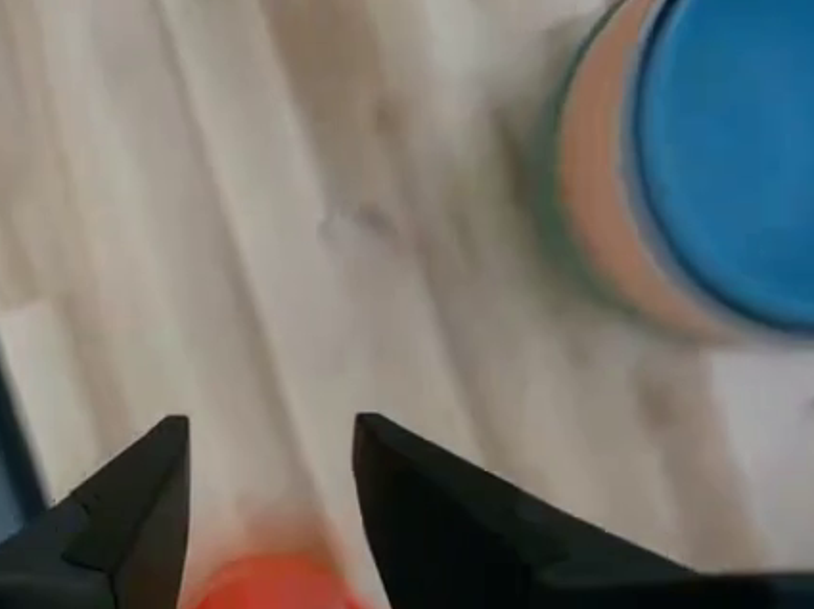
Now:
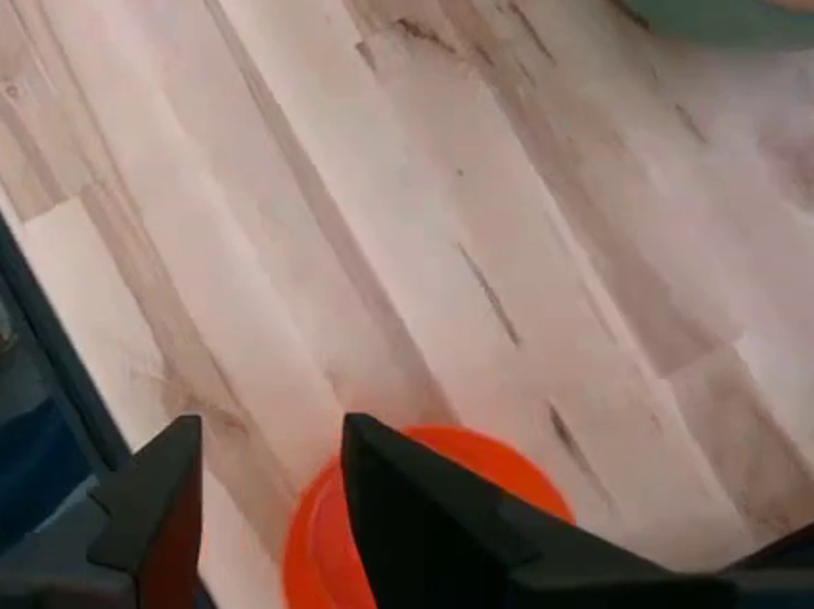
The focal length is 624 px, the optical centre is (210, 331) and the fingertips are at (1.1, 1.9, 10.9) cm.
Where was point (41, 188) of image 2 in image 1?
[22, 284]
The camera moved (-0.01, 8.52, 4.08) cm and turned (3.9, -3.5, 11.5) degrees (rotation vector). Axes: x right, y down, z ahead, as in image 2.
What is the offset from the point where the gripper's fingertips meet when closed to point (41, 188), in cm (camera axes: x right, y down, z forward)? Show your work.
In image 1: (22, 284)
Lens distortion: small
Corrected for the turn = (22, 284) rotated by (-3.9, 3.5, -11.5) degrees = (62, 361)
Parallax in y = 361 - 188 = 173 px
Pixels from centre = 361 - 331 = 30 px
Depth = (focal length · move down - pixels from centre · move ahead) / parallax = (624 · 8.52 - 30 · 4.08) / 173 = (5316.48 - 122.4) / 173 = 5194.08 / 173 = 30.0 cm
Right of the camera = (x - centre x) · depth / focal length = (41 - 210) · 30.0 / 624 = -8.1 cm
Down from the camera = (y - centre y) · depth / focal length = (188 - 331) · 30.0 / 624 = -6.9 cm
From the fingertips = (right, down, depth) - fingertips = (-8.1, -6.9, 30.0) - (1.1, 1.9, 10.9) = (-9.2, -8.8, 19.1) cm
Would closing now pinch that exact spot? no
